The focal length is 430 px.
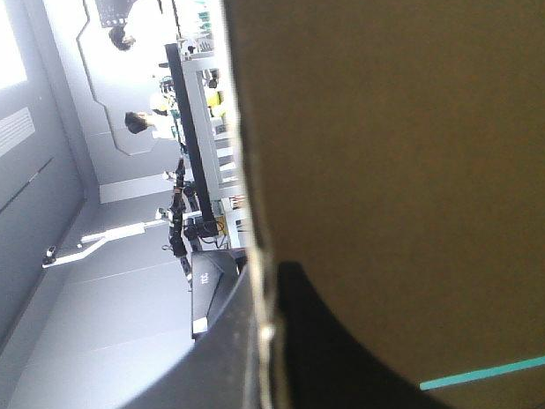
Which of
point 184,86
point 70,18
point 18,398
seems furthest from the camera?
point 70,18

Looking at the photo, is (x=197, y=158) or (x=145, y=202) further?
(x=145, y=202)

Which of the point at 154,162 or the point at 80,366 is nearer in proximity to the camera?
the point at 80,366

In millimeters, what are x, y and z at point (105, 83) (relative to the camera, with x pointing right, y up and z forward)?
(-1979, 1441, 5122)

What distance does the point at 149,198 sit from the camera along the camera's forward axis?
5.50 m

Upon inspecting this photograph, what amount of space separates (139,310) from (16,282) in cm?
104.7

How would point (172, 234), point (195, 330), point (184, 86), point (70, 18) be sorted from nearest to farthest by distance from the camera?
point (195, 330)
point (184, 86)
point (172, 234)
point (70, 18)

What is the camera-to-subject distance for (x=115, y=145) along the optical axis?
5.30 metres

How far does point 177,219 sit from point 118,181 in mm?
3520

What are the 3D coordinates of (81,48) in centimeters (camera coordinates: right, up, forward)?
(-219.7, 179.7, 496.7)

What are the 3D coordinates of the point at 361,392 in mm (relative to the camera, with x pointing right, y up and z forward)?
(13, -27, 64)

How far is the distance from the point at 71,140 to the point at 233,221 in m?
3.64

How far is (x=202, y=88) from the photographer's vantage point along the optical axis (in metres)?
1.97

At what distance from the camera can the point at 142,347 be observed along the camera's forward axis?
130.16 inches

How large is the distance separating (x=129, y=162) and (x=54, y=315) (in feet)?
7.01

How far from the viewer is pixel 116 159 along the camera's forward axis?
5347mm

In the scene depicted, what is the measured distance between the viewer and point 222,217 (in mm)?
2262

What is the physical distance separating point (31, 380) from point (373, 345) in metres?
3.65

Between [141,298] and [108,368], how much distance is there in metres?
0.79

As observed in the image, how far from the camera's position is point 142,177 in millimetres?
5473

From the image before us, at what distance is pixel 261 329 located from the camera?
0.286 ft

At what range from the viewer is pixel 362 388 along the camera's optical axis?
0.07 meters

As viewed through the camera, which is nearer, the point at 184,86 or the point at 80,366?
the point at 184,86
